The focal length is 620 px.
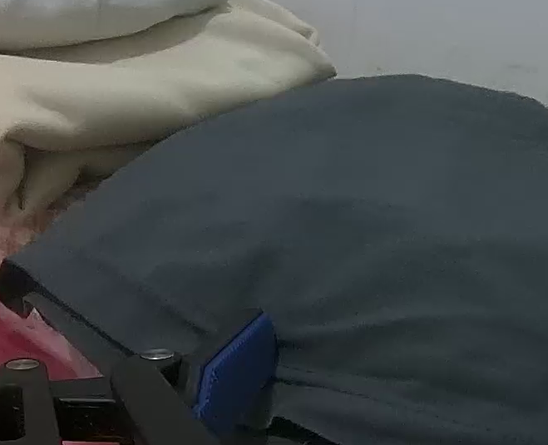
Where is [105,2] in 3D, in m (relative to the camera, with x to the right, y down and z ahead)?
(-0.078, -0.094, 0.256)

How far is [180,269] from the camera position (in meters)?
0.158

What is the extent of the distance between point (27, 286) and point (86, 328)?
26 mm

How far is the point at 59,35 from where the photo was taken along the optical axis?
24.6 cm

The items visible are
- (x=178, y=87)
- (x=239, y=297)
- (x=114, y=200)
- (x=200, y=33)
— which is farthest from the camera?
(x=200, y=33)

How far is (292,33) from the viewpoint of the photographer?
327 mm

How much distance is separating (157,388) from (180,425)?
1.2cm

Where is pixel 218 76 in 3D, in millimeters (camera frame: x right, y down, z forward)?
(-27, -66, 279)

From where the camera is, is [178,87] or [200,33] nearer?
[178,87]

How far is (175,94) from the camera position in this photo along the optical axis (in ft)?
0.836

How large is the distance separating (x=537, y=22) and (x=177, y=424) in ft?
3.380

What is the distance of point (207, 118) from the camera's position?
25.9 cm

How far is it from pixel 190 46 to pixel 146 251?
0.151 meters

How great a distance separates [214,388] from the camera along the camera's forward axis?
0.110 metres

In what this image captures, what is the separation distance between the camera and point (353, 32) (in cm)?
112.4

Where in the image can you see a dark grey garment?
(402, 234)

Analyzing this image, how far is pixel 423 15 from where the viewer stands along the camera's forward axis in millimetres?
1041
